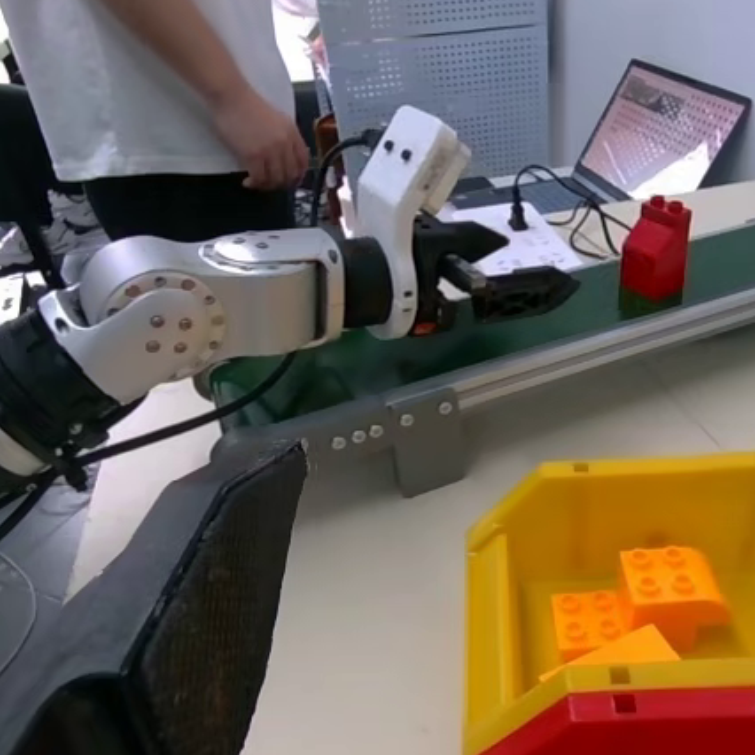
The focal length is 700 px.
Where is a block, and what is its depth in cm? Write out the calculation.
Position in the image: (669, 589)
Edge pixels: (623, 604), (722, 595)
Apparent size = √((722 - 623)² + (604 - 595)²) = 99 px
Physical size ≈ 4.3 cm
Depth = focal length × physical size / apparent size = 700 × 4.3 / 99 = 30.4 cm
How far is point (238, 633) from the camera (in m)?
0.075
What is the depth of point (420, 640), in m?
0.341
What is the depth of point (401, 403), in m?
0.384
